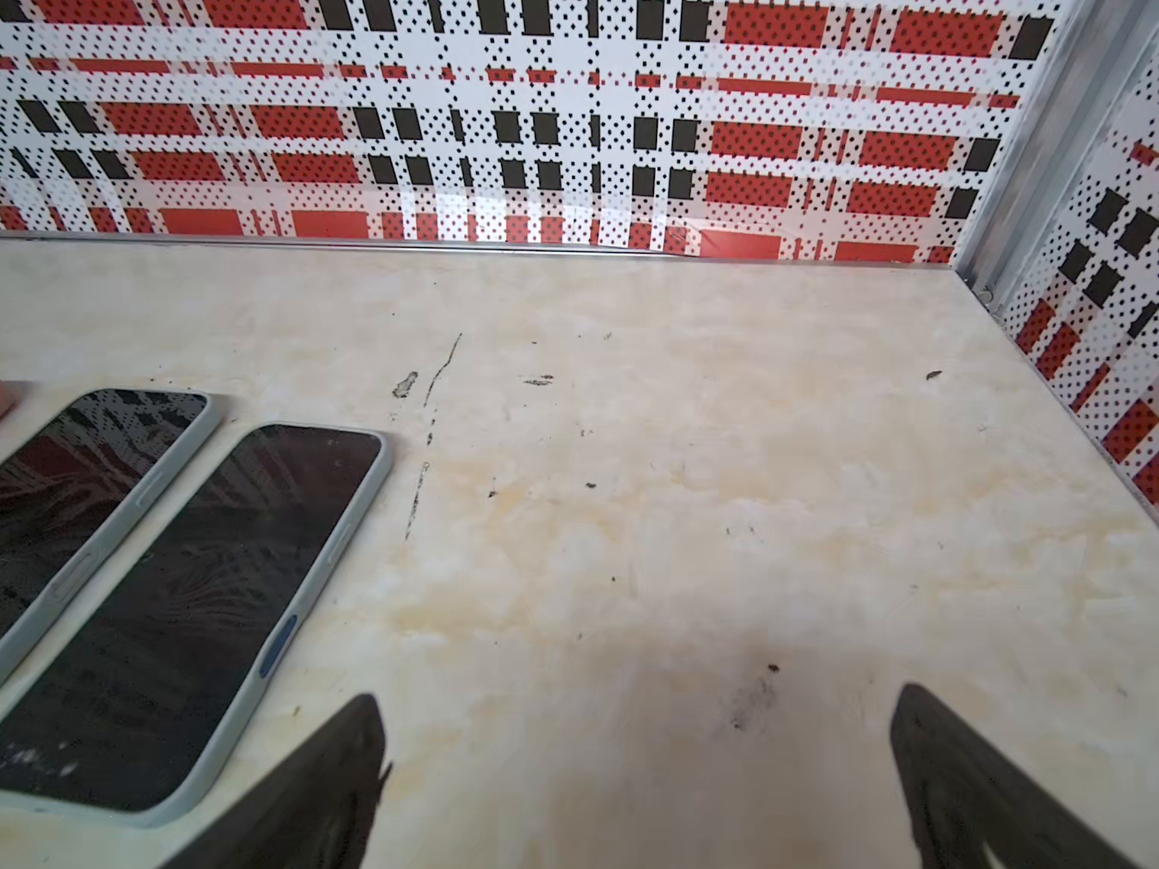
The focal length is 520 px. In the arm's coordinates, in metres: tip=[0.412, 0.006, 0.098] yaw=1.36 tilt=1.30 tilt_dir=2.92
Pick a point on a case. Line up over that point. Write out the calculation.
Case: pixel (22, 635)
Spot straight below the gripper: (616, 845)
Gap right in the picture ~ -0.218 m
Gap up in the picture ~ 0.059 m
Picture right, in the arm's axes = (cos(yaw), sin(yaw)) = (cos(1.36), sin(1.36)) = (0.209, 0.978)
Picture up, in the arm's axes = (-sin(yaw), cos(yaw)) = (-0.978, 0.209)
Move = gap right * picture right + gap up * picture up = -0.218 * (0.209, 0.978) + 0.059 * (-0.978, 0.209) = (-0.103, -0.201) m
Goal = tip + move = (0.412, 0.006) + (-0.103, -0.201) = (0.309, -0.195) m
Distance to move = sqrt((-0.103)**2 + (-0.201)**2) = 0.226 m
Already lined up (within 0.02 m)? 0.226 >= 0.02, so no
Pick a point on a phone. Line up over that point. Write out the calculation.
Phone: pixel (119, 734)
Spot straight below the gripper: (616, 845)
Gap right in the picture ~ -0.161 m
Gap up in the picture ~ 0.028 m
Picture right, in the arm's axes = (cos(yaw), sin(yaw)) = (cos(1.36), sin(1.36)) = (0.209, 0.978)
Picture up, in the arm's axes = (-sin(yaw), cos(yaw)) = (-0.978, 0.209)
Move = gap right * picture right + gap up * picture up = -0.161 * (0.209, 0.978) + 0.028 * (-0.978, 0.209) = (-0.061, -0.152) m
Goal = tip + move = (0.412, 0.006) + (-0.061, -0.152) = (0.351, -0.146) m
Distance to move = sqrt((-0.061)**2 + (-0.152)**2) = 0.164 m
Already lined up (within 0.02 m)? 0.164 >= 0.02, so no
